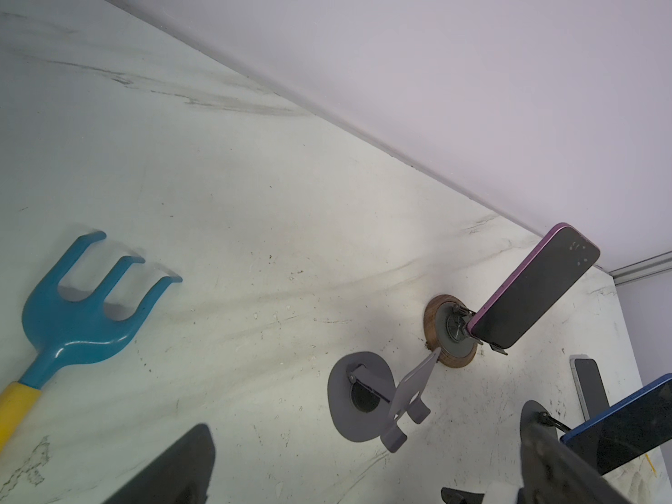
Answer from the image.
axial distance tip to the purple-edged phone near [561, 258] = 22.2 cm
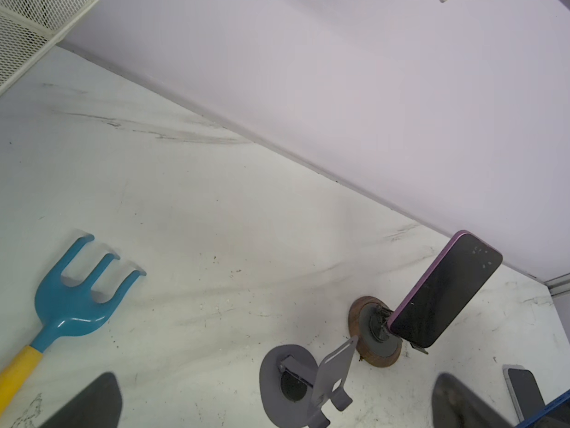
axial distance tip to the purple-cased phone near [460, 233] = 24.3 cm
